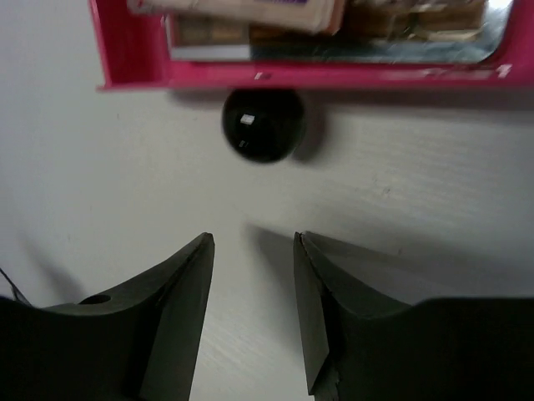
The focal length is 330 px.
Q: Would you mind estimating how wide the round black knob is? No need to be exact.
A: about 3 cm
